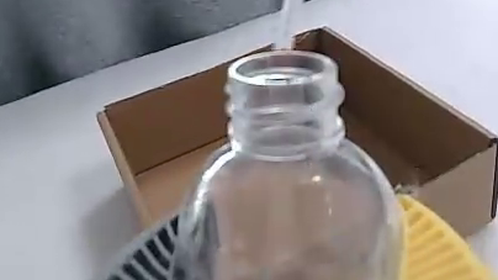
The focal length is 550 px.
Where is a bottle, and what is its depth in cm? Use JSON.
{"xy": [291, 239], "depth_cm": 9.6}
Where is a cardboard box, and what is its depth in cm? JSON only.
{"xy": [425, 144], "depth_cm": 29.2}
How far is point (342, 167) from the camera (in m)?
0.101
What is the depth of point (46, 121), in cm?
41.8
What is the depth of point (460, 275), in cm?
9.6
